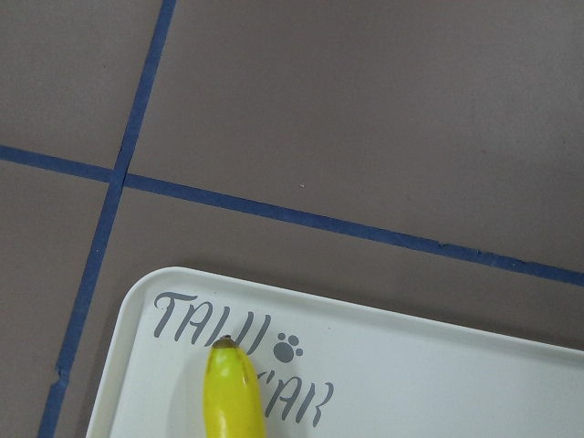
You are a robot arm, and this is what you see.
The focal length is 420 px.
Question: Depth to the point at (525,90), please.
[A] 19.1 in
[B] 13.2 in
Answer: B

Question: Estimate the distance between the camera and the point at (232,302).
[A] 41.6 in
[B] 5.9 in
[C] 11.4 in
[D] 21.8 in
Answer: C

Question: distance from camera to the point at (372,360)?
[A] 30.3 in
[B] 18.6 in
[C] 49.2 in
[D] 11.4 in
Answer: D

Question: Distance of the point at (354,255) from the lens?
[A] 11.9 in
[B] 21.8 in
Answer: A

